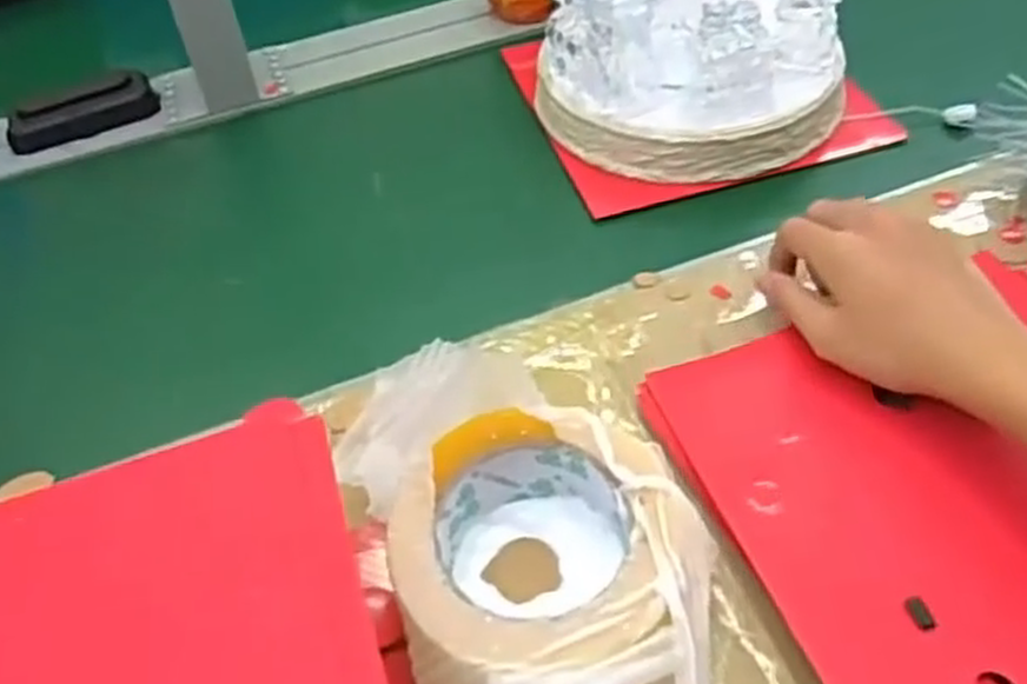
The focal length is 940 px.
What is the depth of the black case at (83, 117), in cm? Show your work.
Endpoints: (6, 135), (152, 87)
Physical span ≈ 11.6 cm
Apparent span = √((152 - 6)² + (135 - 87)²) = 154 px
Depth = focal length × physical span / apparent span = 940 × 11.6 / 154 = 70.8 cm
